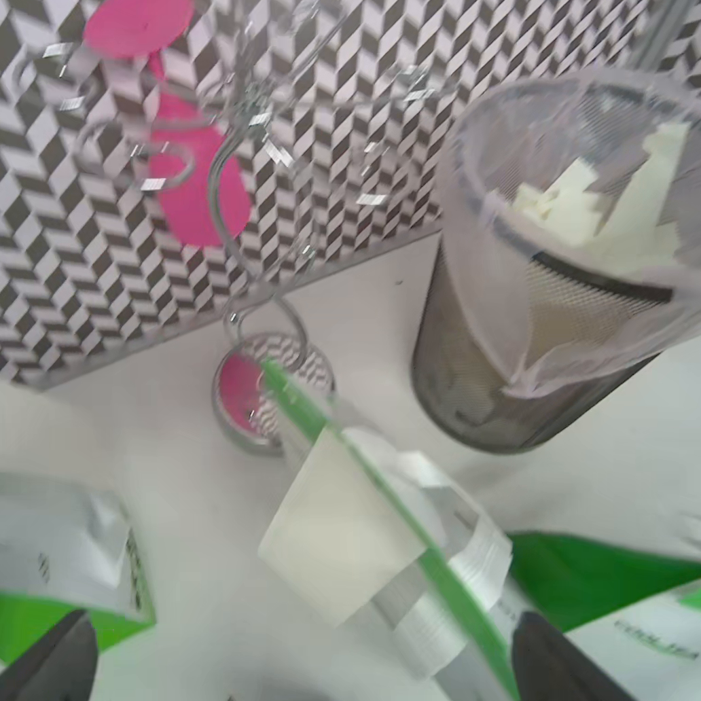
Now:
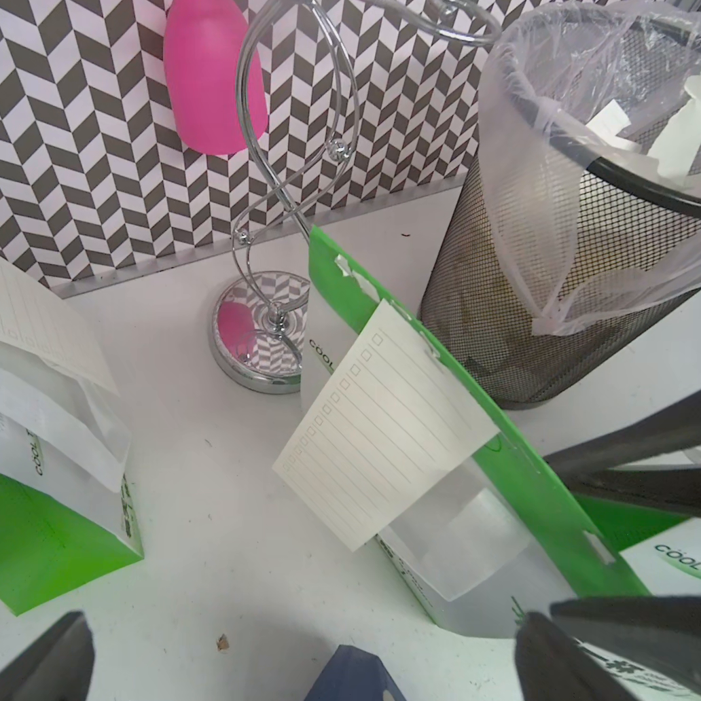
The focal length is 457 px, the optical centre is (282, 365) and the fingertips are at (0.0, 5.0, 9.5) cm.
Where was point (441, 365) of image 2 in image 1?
[377, 487]
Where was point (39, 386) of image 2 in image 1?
[43, 505]
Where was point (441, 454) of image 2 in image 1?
[392, 557]
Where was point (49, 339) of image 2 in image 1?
[54, 457]
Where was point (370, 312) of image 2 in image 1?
[317, 434]
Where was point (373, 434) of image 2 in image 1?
[332, 533]
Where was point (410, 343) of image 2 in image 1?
[351, 464]
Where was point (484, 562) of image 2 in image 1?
[450, 641]
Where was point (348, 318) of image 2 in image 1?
[303, 431]
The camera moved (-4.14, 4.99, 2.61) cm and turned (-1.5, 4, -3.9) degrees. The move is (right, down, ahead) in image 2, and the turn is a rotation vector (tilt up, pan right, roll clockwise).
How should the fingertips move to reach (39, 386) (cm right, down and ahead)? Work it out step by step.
Match in image 1: (43, 505)
Lens distortion: small, but non-square pixels can throw off triangulation
Depth by eye ≈ 24.3 cm
Right of the camera ≈ -13.1 cm
Down from the camera ≈ 1.1 cm
Offset = (right, down, depth) - fingertips = (-13.1, 1.1, 24.3) - (0.0, 5.0, 9.5) = (-13.1, -3.9, 14.8) cm
Between the fingers? no
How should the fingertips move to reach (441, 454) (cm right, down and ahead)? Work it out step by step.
Match in image 1: (392, 557)
Lens distortion: small
Corrected for the turn = (392, 557) rotated by (1.5, -4, 3.9) degrees = (345, 546)
Parallax in x = 345 - 441 = -96 px
Pixels from centre = 345 - 282 = 63 px
Depth = (focal length · move right - pixels from centre · move ahead) / parallax = (457 · (-4.14) - 63 · 2.61) / (-96) = (-1891.98 - 164.43) / (-96) = -2056.41 / (-96) = 21.4 cm
Right of the camera ≈ 7.4 cm
Down from the camera ≈ 3.9 cm
Offset = (right, down, depth) - fingertips = (7.4, 3.9, 21.4) - (0.0, 5.0, 9.5) = (7.4, -1.1, 11.9) cm
Between the fingers? no
